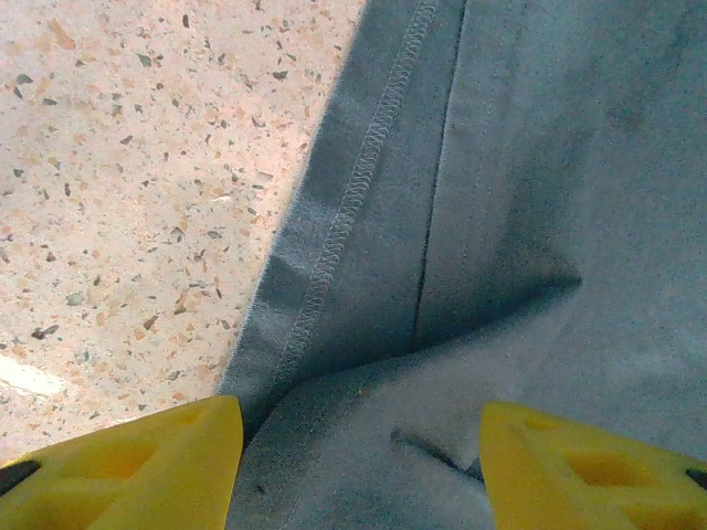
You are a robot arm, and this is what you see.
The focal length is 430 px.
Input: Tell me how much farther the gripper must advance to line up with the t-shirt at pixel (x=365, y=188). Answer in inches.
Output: 3
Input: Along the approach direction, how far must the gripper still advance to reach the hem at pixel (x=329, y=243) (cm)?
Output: 6
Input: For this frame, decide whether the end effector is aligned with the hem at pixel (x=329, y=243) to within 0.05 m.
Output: yep
